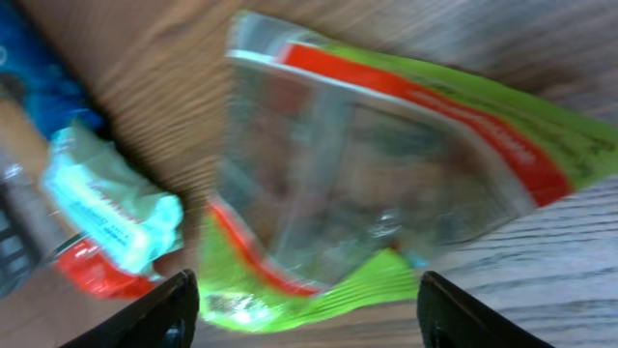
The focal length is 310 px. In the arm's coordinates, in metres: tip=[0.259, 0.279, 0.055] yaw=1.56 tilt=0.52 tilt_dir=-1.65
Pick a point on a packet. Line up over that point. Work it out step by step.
Packet: pixel (391, 154)
Where the gripper would land: (373, 204)
Gap right in the image ≈ 0.006 m
Gap up in the image ≈ 0.025 m
Image right, in the arm's axes = (cos(yaw), sin(yaw)) = (cos(1.56), sin(1.56)) = (0.011, 1.000)
Image up, in the arm's axes = (-sin(yaw), cos(yaw)) = (-1.000, 0.011)
Move = gap right * image right + gap up * image up = 0.006 * (0.011, 1.000) + 0.025 * (-1.000, 0.011) = (-0.025, 0.006) m
Target = tip + move = (0.259, 0.279) + (-0.025, 0.006) = (0.234, 0.285) m
Distance to move = sqrt((-0.025)^2 + 0.006^2) = 0.026 m
Already lined up (within 0.02 m)? 0.026 >= 0.02, so no
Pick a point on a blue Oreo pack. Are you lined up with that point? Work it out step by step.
Blue Oreo pack: pixel (37, 82)
Where the gripper would land: (373, 204)
Gap right in the image ≈ -0.246 m
Gap up in the image ≈ 0.042 m
Image right, in the arm's axes = (cos(yaw), sin(yaw)) = (cos(1.56), sin(1.56)) = (0.011, 1.000)
Image up, in the arm's axes = (-sin(yaw), cos(yaw)) = (-1.000, 0.011)
Move = gap right * image right + gap up * image up = -0.246 * (0.011, 1.000) + 0.042 * (-1.000, 0.011) = (-0.045, -0.246) m
Target = tip + move = (0.259, 0.279) + (-0.045, -0.246) = (0.214, 0.033) m
Distance to move = sqrt((-0.045)^2 + (-0.246)^2) = 0.250 m
Lined up (within 0.02 m)? 0.250 >= 0.02, so no
